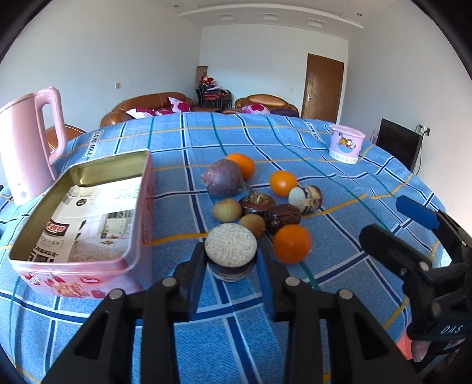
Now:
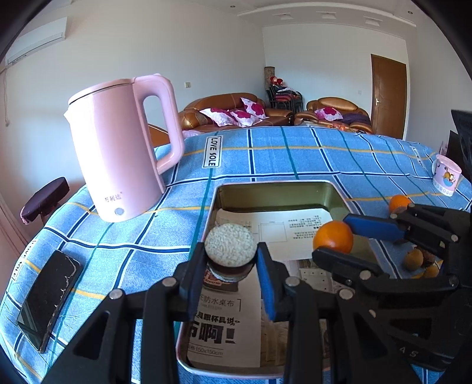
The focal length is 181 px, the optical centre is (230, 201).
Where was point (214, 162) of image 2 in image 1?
[91, 152]
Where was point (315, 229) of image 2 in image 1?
[135, 190]
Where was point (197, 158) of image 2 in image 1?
[81, 150]
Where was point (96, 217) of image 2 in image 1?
[12, 203]
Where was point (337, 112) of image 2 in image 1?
[264, 108]
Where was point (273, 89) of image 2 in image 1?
[203, 88]
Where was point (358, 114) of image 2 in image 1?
[286, 109]
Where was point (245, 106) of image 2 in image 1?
[172, 105]
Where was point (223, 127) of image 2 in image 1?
hidden
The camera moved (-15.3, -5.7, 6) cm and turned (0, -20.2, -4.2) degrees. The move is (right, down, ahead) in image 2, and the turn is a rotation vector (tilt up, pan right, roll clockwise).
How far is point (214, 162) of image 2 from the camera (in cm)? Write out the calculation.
Match in image 1: (91, 152)
Lens distortion: too large to triangulate
Depth by eye ≈ 34.5 cm
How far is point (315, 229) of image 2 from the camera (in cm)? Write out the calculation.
Match in image 1: (135, 190)
Lens distortion: too large to triangulate
Depth by eye ≈ 20.2 cm
